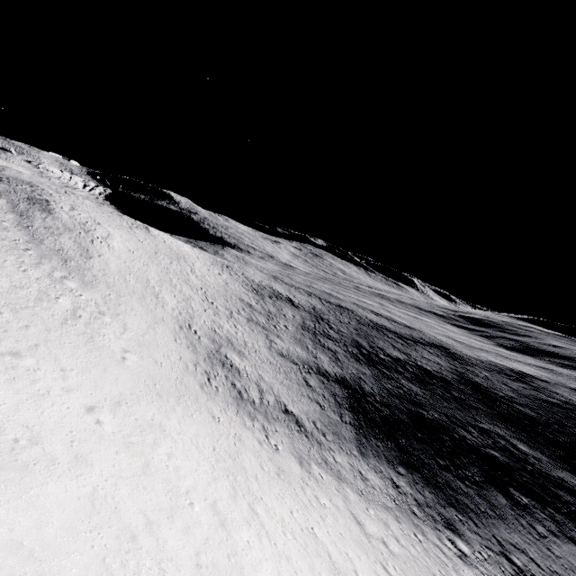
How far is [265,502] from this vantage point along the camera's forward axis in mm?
17812

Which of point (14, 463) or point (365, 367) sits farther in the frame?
point (365, 367)

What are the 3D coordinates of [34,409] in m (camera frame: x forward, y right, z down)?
(12.66, -11.13, 5.32)

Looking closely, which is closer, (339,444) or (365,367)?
(339,444)

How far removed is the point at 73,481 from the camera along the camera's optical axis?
34.2 ft

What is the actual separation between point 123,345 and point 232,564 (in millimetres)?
18379

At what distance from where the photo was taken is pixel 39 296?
71.5 feet

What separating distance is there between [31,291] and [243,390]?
20.3 meters

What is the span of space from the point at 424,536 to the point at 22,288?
1448 inches

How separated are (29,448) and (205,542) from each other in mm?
7692

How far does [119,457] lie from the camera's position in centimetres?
1329

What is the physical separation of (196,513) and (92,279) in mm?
25119

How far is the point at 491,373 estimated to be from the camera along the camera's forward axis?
213ft

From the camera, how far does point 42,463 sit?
10.4 meters

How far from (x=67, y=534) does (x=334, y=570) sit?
13.5 meters

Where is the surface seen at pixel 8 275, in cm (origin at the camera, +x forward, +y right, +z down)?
(2138, -2074, -90)

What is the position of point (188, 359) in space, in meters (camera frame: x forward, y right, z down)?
(29.62, -10.23, 7.36)

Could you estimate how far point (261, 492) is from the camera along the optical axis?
61.0 feet

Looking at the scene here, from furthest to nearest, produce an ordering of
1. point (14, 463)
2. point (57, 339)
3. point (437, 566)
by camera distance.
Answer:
point (437, 566)
point (57, 339)
point (14, 463)

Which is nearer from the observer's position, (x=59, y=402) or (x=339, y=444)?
(x=59, y=402)

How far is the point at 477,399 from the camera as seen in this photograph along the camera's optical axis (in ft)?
167

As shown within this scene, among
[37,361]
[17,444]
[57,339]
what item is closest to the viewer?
[17,444]

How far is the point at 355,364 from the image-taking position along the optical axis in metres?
50.7
